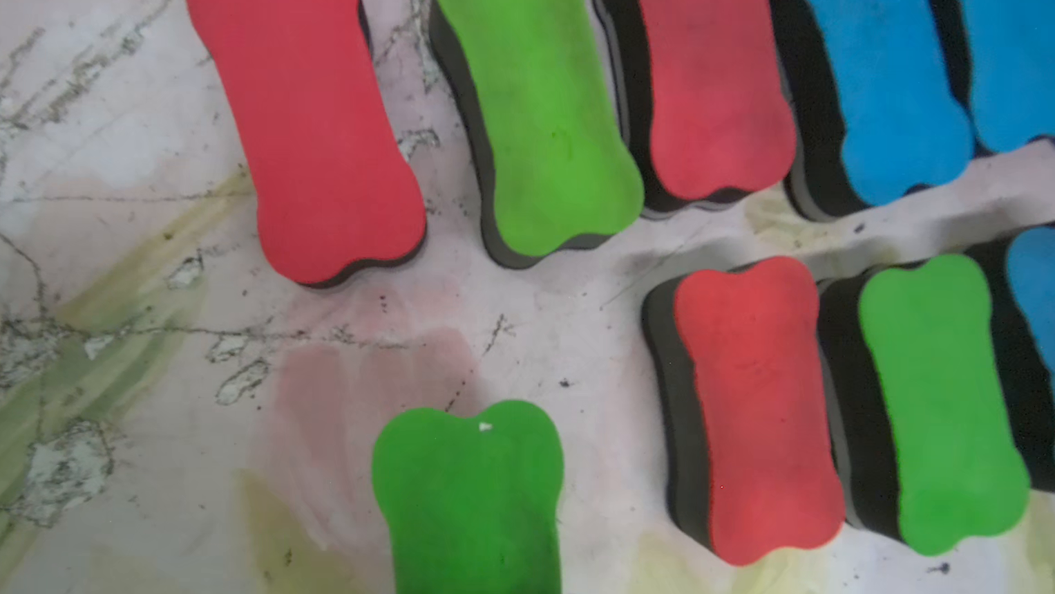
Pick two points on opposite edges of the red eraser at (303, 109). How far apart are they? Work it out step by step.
True size ≈ 3.2 cm
Edges: (238, 129), (378, 87)
Apparent size = √((378 - 238)² + (129 - 87)²) = 146 px
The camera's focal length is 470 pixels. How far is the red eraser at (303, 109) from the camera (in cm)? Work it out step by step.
Distance = focal length · true size / apparent size = 470 · 3.2 / 146 = 10.3 cm
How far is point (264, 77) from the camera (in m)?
0.103
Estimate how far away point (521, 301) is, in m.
0.131
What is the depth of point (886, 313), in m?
0.121
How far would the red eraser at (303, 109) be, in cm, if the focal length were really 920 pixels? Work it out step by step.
Distance = focal length · true size / apparent size = 920 · 3.2 / 146 = 20.2 cm
